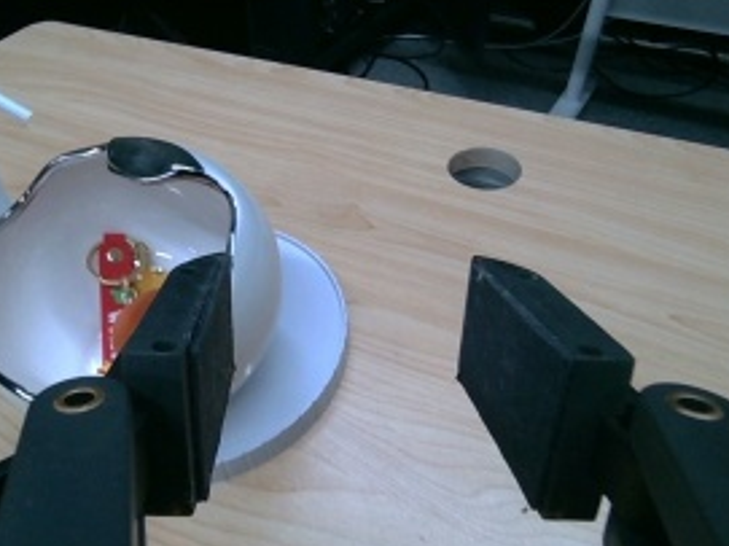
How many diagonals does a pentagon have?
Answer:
A pentagon has five diagonals.
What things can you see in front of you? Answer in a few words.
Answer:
White container, keychain, round base, table, gripper fingers, cables.
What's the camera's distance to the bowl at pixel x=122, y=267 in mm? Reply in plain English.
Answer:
It's roughly 290 millimeters from the lens.
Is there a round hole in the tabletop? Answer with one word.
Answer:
Yes
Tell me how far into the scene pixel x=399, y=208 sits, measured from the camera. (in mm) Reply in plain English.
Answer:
Roughly 388 millimeters.
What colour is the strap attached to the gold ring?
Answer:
The strap is red.
